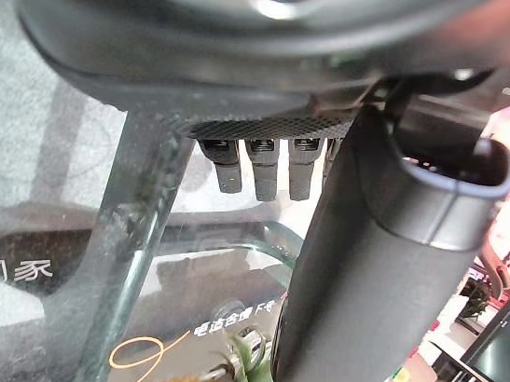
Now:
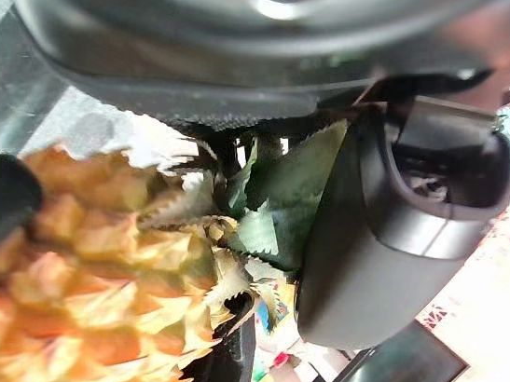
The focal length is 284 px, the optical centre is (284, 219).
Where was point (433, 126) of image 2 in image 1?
moved
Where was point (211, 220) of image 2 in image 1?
moved
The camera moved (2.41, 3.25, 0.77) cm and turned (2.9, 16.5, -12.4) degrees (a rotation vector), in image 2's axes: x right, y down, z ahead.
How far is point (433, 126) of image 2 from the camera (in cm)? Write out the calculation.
In image 1: it moved, so can't triangulate
Estimated depth ≈ 5.1 cm
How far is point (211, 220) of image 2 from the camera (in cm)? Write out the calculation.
In image 1: it moved, so can't triangulate
Estimated depth ≈ 8.7 cm
